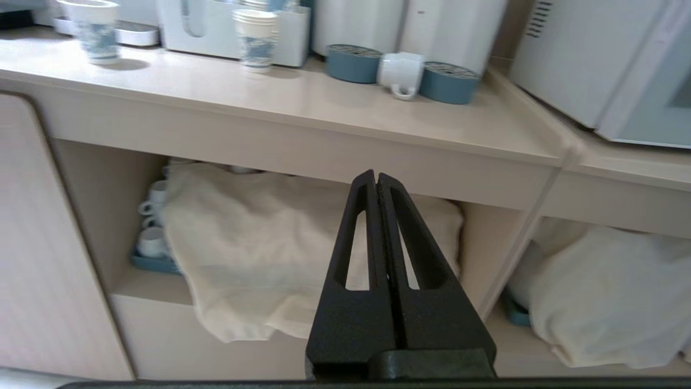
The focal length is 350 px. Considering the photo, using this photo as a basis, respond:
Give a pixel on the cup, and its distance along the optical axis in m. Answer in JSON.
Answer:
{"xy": [402, 73], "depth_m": 0.645}

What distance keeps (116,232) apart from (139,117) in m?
0.37

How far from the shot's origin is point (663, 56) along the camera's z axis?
1.715 ft

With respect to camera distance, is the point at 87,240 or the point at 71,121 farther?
the point at 87,240

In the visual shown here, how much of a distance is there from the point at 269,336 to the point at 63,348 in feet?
1.85

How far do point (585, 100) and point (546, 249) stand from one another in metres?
0.34

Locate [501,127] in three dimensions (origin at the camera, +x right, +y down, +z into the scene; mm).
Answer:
(265, -120, 607)

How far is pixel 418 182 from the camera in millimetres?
572

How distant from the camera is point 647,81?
1.781ft

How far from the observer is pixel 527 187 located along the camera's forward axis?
0.56 meters

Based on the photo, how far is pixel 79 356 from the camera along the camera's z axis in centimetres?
91.3

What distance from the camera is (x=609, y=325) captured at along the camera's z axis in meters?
0.81

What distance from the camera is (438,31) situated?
0.72 metres

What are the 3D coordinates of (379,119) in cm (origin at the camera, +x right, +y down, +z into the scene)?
(5.0, -12.2, 55.5)

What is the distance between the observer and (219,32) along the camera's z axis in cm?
69.0

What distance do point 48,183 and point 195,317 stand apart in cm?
39.8

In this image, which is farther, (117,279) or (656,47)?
(117,279)

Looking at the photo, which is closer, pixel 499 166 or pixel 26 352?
pixel 499 166
